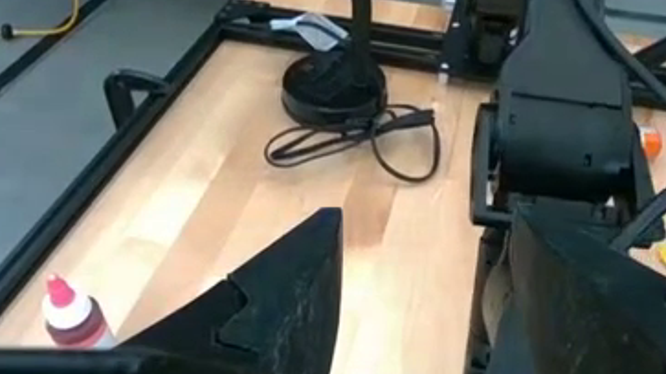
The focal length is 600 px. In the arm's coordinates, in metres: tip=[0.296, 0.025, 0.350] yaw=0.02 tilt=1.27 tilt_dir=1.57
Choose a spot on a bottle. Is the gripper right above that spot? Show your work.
Bottle: pixel (76, 325)
Spot straight below the gripper: below the picture
Gap right in the picture ≈ -0.200 m
Gap up in the picture ≈ 0.162 m
Picture right, in the arm's axes = (cos(yaw), sin(yaw)) = (cos(0.02), sin(0.02)) = (1.000, 0.020)
Picture up, in the arm's axes = (-sin(yaw), cos(yaw)) = (-0.020, 1.000)
Move = gap right * picture right + gap up * picture up = -0.200 * (1.000, 0.020) + 0.162 * (-0.020, 1.000) = (-0.203, 0.158) m
New position = tip + move = (0.296, 0.025) + (-0.203, 0.158) = (0.093, 0.183) m
Distance to move = sqrt((-0.203)^2 + 0.158^2) = 0.257 m
Lined up (within 0.02 m)? 0.257 >= 0.02, so no
